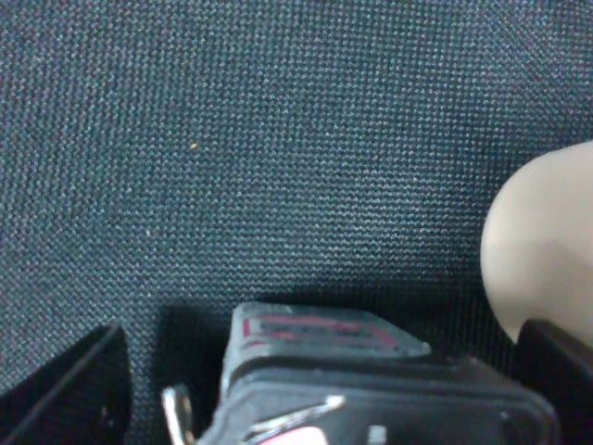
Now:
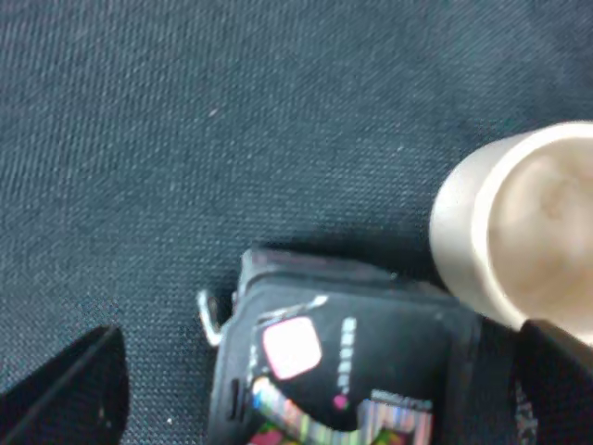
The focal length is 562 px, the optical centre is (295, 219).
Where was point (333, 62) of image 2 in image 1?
[332, 83]
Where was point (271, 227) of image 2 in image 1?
[267, 275]
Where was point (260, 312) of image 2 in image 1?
[250, 424]
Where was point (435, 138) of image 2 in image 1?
[454, 167]
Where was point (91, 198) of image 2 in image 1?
[51, 251]
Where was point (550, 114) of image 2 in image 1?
[584, 135]
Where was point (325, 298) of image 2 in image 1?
[340, 397]
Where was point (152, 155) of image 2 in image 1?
[123, 196]
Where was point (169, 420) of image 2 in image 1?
out of view
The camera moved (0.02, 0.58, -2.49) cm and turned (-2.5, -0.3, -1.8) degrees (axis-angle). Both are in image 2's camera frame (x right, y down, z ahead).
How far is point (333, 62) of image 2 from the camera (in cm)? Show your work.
Same point in image 1: (332, 83)
Lens distortion: small
Corrected for the turn = (332, 83) rotated by (2.5, 0.3, 1.8) degrees = (340, 58)
Shift in x = 340 − 333 = 7 px, too small to triangulate
Depth by eye ≈ 16.9 cm
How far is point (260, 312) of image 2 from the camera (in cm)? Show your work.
Same point in image 1: (250, 424)
Lens distortion: small
Corrected for the turn = (250, 424) rotated by (2.5, 0.3, 1.8) degrees = (248, 395)
Shift in y = 395 − 312 = 83 px
Pixels from centre = 395 − 219 = 176 px
Depth = (focal length × move down − pixels from centre × move ahead) ÷ shift = (562 × 0.58 − 176 × (-2.49)) ÷ 83 = (325.96 − (-438.24)) ÷ 83 = 764.2 ÷ 83 = 9.2 cm
